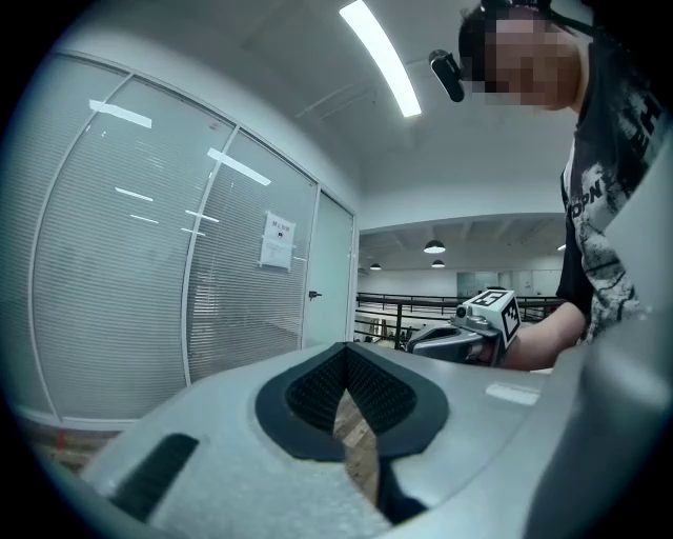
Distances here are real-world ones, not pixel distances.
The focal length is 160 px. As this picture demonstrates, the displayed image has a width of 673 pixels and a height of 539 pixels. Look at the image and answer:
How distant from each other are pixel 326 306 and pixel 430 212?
6.705ft

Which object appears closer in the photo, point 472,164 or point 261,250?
point 261,250

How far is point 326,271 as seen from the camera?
1980mm

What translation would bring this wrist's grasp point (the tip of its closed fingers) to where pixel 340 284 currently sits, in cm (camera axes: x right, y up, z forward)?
(-0.9, -17.7, 212.3)

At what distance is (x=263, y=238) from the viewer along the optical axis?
48.77 inches

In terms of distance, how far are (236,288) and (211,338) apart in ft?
1.299

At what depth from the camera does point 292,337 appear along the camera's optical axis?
1.480 meters

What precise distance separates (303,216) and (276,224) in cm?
37.8

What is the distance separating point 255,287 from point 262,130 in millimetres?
1471

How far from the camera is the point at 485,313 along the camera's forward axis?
0.184m

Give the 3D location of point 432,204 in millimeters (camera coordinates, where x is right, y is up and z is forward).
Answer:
(1407, 972, 2129)

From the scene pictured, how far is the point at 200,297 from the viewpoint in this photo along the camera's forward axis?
2.738 ft

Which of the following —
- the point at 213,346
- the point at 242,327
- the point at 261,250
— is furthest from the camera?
the point at 261,250

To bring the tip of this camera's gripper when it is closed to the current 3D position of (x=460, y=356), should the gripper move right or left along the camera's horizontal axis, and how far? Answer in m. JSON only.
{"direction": "right", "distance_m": 0.143}

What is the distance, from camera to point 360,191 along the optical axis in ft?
8.933

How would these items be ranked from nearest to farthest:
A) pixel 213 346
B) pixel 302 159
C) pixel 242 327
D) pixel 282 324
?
pixel 213 346
pixel 242 327
pixel 282 324
pixel 302 159

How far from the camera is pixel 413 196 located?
230.0 cm

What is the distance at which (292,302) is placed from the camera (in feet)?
4.925

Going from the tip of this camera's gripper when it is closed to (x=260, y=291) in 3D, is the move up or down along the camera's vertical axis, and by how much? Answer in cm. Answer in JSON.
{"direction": "down", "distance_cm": 13.3}

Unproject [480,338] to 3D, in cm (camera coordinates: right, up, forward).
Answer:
(18.2, -9.1, 15.7)

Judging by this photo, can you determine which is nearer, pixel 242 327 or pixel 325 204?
pixel 242 327

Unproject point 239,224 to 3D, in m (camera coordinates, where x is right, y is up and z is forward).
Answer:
(-0.769, 0.334, 1.069)

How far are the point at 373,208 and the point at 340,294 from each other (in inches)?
61.88

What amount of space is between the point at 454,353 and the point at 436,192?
2702 millimetres

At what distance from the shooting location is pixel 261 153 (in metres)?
1.167

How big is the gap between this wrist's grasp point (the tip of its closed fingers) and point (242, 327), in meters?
1.292

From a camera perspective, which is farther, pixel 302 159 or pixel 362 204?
pixel 362 204
